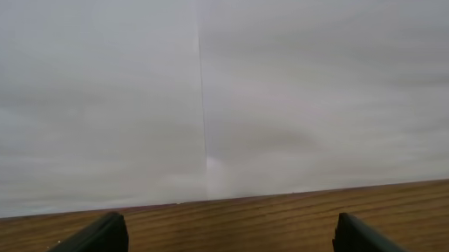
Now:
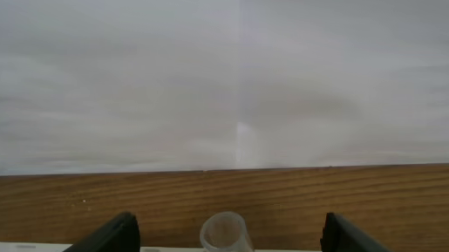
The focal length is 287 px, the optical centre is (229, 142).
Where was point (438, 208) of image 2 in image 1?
[393, 227]
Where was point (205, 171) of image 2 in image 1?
[179, 204]
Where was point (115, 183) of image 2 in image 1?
[91, 221]
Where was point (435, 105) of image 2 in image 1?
[383, 134]
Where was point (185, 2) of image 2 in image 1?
[150, 55]
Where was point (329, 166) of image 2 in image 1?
[296, 192]
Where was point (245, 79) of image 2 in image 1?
[210, 119]
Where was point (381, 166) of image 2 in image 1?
[342, 190]
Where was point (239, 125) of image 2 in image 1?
[208, 160]
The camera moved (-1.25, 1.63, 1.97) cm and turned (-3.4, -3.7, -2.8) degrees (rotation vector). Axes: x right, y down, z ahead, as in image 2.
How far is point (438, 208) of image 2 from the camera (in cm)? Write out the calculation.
Same point in image 1: (393, 227)
Lens distortion: small
Corrected for the turn = (393, 227) rotated by (3.4, 3.7, 2.8) degrees = (411, 220)
Disparity in x = 411 − 438 = -27 px
Pixels from centre = 411 − 229 = 182 px
Depth = (focal length × move right − pixels from centre × move ahead) ÷ disparity = (287 × (-1.25) − 182 × 1.97) ÷ (-27) = (-358.75 − 358.54) ÷ (-27) = -717.29 ÷ (-27) = 26.6 cm
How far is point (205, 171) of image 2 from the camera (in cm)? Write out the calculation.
Same point in image 1: (179, 204)
Lens distortion: small
Corrected for the turn = (179, 204) rotated by (3.4, 3.7, 2.8) degrees = (196, 184)
Disparity in y = 184 − 171 = 13 px
Pixels from centre = 184 − 142 = 42 px
Depth = (focal length × move down − pixels from centre × move ahead) ÷ disparity = (287 × 1.63 − 42 × 1.97) ÷ 13 = (467.81 − 82.74) ÷ 13 = 385.07 ÷ 13 = 29.6 cm
